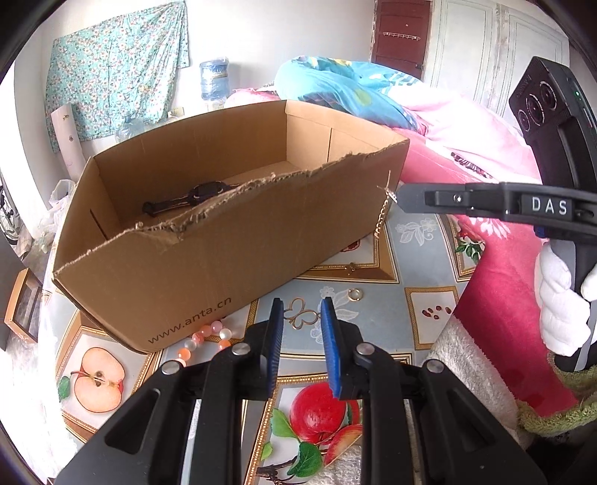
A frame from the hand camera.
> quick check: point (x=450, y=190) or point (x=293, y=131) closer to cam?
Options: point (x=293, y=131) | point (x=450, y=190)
point (x=450, y=190)
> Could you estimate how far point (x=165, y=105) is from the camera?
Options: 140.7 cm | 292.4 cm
140.7 cm
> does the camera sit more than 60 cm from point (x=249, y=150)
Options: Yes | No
No
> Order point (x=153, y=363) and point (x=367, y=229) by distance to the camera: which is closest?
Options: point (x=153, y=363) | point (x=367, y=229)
point (x=153, y=363)
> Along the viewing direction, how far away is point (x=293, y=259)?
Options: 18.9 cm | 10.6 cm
18.9 cm
